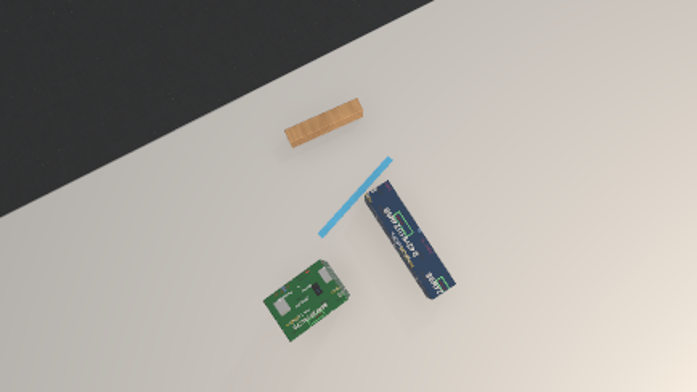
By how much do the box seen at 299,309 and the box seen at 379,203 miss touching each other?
98 mm

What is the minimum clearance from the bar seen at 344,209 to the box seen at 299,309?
36 mm

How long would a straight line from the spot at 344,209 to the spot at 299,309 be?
246 mm

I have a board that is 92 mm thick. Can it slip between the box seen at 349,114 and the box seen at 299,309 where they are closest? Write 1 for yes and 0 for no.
1

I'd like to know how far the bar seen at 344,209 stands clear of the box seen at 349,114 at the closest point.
76 mm

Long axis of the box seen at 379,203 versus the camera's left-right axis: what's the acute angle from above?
57°

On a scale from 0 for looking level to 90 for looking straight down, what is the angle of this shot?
84°

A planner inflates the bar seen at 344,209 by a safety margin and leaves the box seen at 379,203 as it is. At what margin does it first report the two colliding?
9 mm

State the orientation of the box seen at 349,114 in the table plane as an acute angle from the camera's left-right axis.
24°

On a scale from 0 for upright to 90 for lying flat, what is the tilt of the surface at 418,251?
90°

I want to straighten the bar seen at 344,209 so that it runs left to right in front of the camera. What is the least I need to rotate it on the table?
48°

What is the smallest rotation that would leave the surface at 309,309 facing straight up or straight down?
0°

